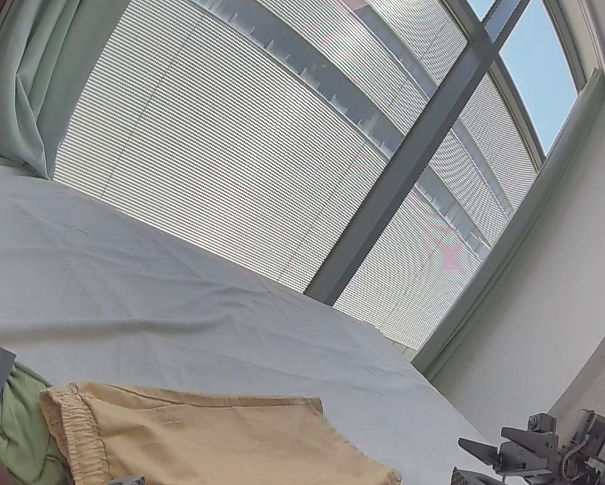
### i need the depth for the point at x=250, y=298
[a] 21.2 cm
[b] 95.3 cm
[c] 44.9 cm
[b] 95.3 cm

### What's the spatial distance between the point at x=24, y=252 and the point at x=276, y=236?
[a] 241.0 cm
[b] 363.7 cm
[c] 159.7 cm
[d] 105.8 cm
[d] 105.8 cm

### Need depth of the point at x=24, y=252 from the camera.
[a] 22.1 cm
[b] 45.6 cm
[b] 45.6 cm

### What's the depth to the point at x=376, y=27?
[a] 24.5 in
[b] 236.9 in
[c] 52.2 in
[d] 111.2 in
[c] 52.2 in

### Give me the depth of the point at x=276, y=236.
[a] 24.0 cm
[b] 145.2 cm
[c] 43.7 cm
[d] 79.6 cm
[b] 145.2 cm

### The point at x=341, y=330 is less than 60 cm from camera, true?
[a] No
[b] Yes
[a] No

